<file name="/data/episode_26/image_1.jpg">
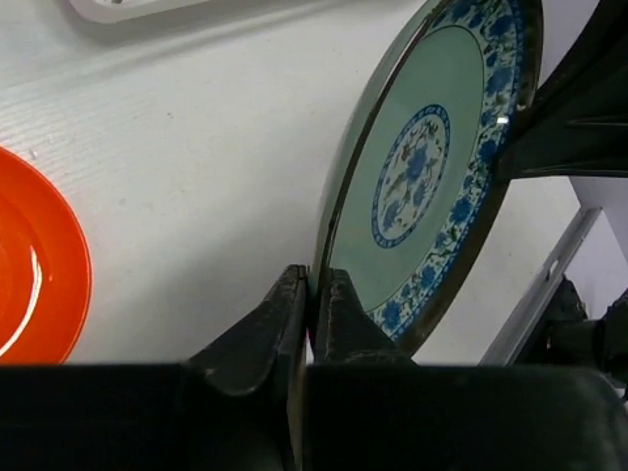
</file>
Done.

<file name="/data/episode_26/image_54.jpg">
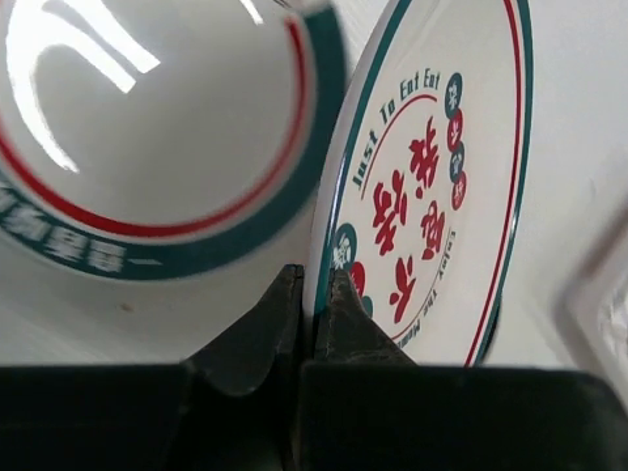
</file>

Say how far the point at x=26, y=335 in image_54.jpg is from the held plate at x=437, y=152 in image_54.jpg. 21.6 centimetres
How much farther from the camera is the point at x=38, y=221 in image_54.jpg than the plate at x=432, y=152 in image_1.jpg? 5.8 centimetres
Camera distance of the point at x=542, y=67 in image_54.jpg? 39.7 centimetres
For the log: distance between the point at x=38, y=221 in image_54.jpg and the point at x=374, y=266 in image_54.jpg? 17.5 centimetres
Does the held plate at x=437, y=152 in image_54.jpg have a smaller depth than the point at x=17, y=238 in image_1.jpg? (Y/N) Y
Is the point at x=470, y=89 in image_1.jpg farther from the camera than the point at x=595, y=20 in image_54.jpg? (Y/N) N
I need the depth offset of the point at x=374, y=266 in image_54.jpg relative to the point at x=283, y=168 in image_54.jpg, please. -13.6 centimetres
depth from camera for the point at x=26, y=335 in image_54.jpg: 25.9 centimetres
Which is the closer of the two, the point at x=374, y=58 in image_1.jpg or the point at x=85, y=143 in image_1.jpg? the point at x=85, y=143 in image_1.jpg
